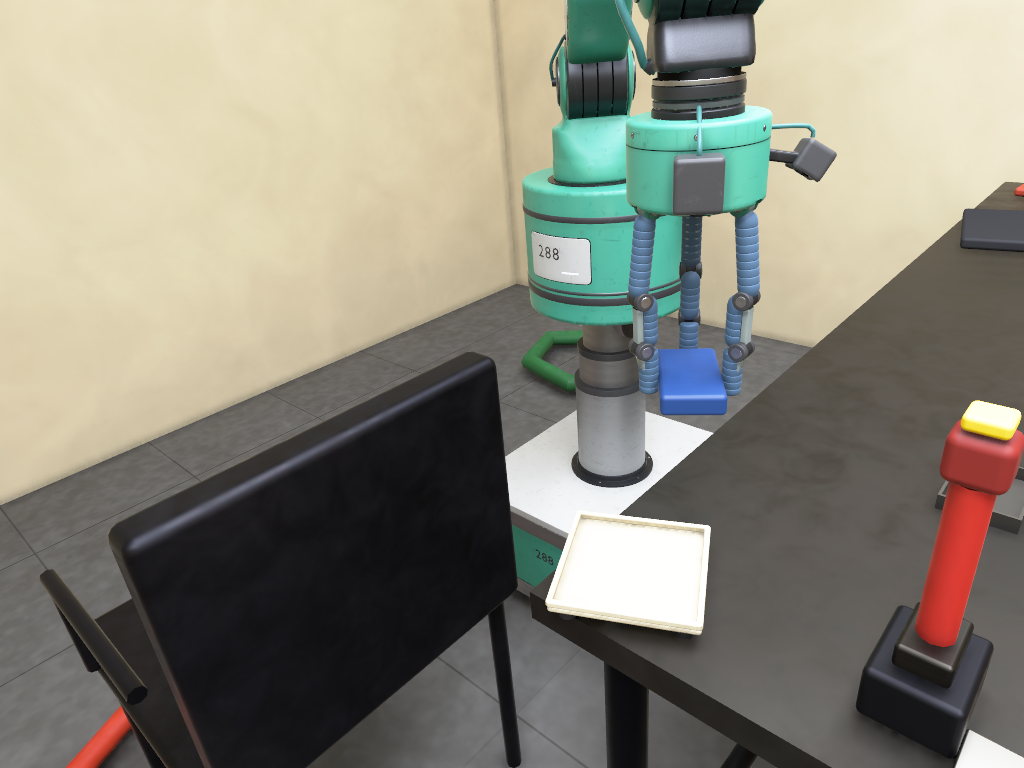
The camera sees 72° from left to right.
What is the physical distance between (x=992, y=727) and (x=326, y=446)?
25.64 inches

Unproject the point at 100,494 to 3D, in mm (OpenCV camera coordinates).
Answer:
(-1392, 374, 2368)

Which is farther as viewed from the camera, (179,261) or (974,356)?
(179,261)

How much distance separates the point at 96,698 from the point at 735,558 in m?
1.568

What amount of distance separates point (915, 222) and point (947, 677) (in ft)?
7.970

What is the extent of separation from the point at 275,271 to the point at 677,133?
8.778 ft

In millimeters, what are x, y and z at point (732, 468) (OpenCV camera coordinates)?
(271, 104, 860)

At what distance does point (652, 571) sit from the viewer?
68.4 cm

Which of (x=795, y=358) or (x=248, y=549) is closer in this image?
(x=248, y=549)

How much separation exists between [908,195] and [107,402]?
2.961m

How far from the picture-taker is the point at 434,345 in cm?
329.1

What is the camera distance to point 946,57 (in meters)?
2.258

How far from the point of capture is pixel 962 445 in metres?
0.445

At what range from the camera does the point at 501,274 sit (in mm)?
3895

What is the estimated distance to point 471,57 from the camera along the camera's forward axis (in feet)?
11.015

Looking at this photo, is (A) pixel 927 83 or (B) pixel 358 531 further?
(A) pixel 927 83

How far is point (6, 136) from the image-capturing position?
6.960 feet

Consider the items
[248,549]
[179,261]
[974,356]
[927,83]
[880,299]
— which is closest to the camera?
[248,549]

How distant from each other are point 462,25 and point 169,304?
1854 millimetres

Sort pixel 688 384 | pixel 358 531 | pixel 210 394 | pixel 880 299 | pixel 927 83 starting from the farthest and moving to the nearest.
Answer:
pixel 210 394
pixel 927 83
pixel 880 299
pixel 358 531
pixel 688 384

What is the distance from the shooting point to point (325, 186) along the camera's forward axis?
2956 millimetres

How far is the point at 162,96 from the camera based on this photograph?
7.906 feet

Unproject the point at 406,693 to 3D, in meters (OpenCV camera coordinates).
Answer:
(-0.233, 0.682, 1.543)
